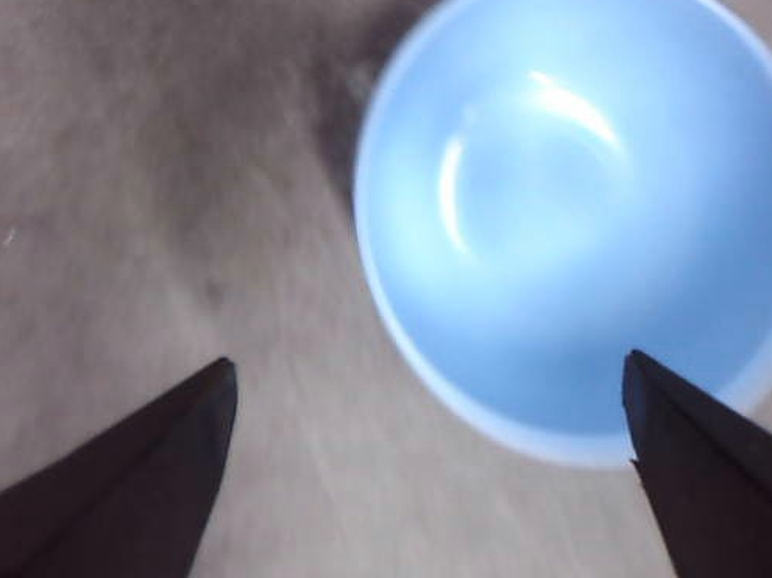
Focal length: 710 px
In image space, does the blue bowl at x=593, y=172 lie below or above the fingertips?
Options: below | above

above

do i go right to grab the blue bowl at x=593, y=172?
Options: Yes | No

Yes

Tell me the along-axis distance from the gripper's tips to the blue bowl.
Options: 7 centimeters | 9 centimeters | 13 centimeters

13 centimeters

